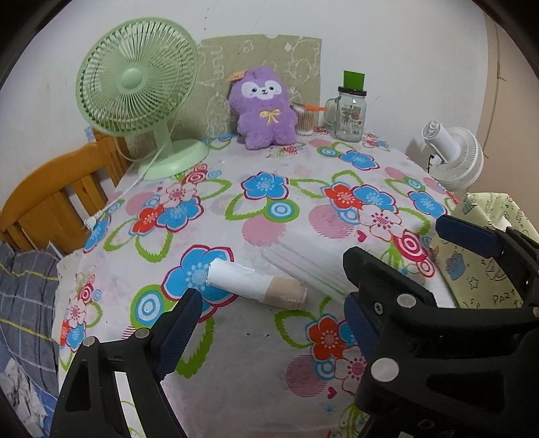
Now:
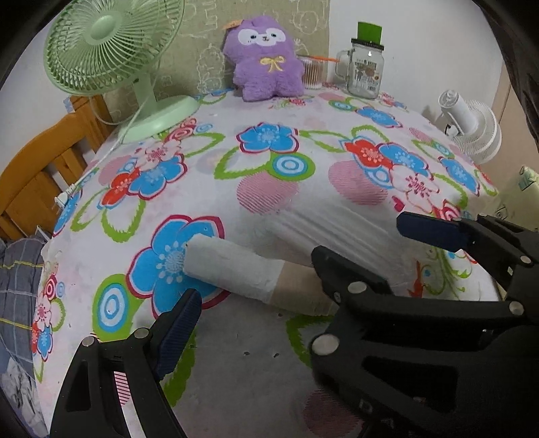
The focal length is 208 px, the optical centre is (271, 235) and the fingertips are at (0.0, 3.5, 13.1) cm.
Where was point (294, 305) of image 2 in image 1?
[281, 303]
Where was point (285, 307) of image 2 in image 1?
[275, 305]
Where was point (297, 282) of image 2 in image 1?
[283, 289]
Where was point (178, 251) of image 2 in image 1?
[201, 269]
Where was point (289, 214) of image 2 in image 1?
[279, 246]
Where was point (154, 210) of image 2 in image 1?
[180, 240]
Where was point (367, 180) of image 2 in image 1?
[338, 219]
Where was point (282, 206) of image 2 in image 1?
[273, 240]
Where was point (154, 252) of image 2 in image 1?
[183, 270]
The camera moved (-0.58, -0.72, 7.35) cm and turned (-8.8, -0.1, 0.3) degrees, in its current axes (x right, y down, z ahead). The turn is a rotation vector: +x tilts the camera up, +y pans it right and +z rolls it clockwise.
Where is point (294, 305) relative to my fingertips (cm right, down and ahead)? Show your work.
Same point in image 1: (281, 303)
Lens distortion: small
Without the rotation = (281, 303) rotated by (8.8, 0.1, -0.3) degrees = (281, 269)
Parallax in y = 269 - 305 = -36 px
Pixels from centre = 269 - 235 = 34 px
Depth = (focal length * move down - pixels from centre * move ahead) / parallax = (208 * (-0.72) - 34 * 7.35) / (-36) = (-149.76 - 249.9) / (-36) = -399.66 / (-36) = 11.1 cm
Right of the camera ~ 1.3 cm
Down from the camera ~ 3.9 cm
Offset = (right, down, depth) - fingertips = (1.3, 3.9, 11.1) - (0.0, 3.5, 13.1) = (1.3, 0.4, -2.0) cm
If I closed now, would that point be between the fingertips? yes
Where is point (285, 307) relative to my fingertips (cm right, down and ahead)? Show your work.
Same point in image 1: (275, 305)
Lens distortion: small
Without the rotation = (275, 305) rotated by (8.8, 0.1, -0.3) degrees = (275, 271)
Parallax in y = 271 - 307 = -36 px
Pixels from centre = 271 - 235 = 36 px
Depth = (focal length * move down - pixels from centre * move ahead) / parallax = (208 * (-0.72) - 36 * 7.35) / (-36) = (-149.76 - 264.6) / (-36) = -414.36 / (-36) = 11.5 cm
Right of the camera ~ 0.8 cm
Down from the camera ~ 4.2 cm
Offset = (right, down, depth) - fingertips = (0.8, 4.2, 11.5) - (0.0, 3.5, 13.1) = (0.8, 0.7, -1.6) cm
If I closed now, would that point be between the fingertips? yes
